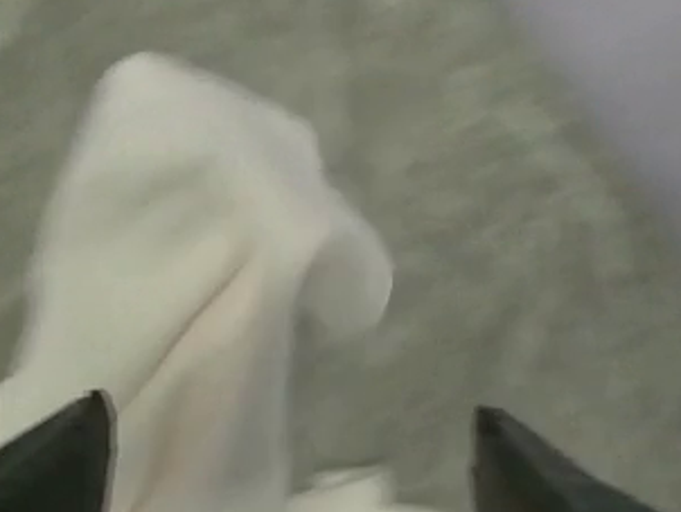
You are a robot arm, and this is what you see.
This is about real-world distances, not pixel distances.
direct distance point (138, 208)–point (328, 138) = 5.4 inches
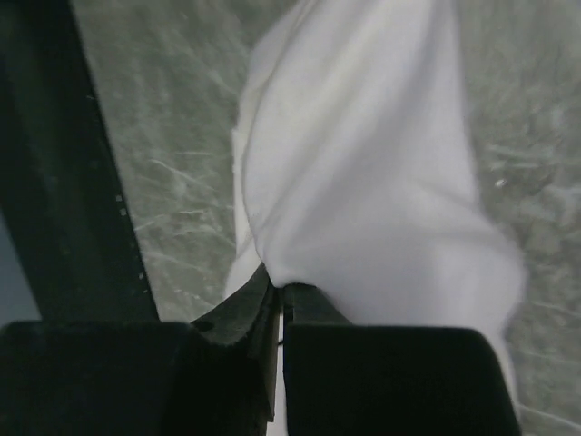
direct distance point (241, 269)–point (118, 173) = 4.6 inches
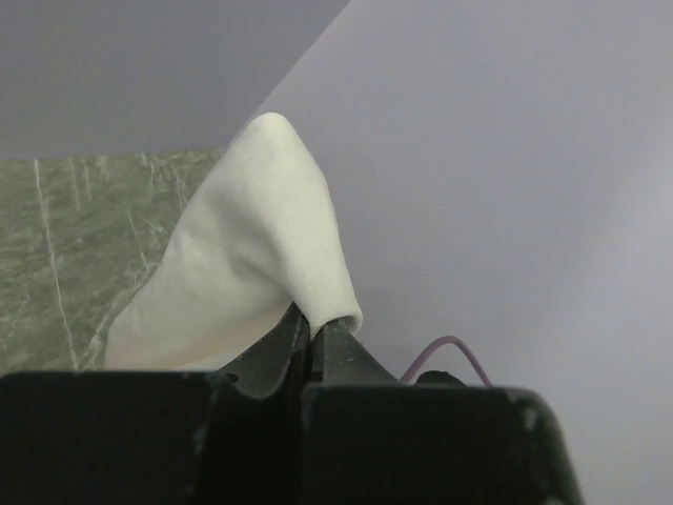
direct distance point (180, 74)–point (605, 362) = 28.7 inches
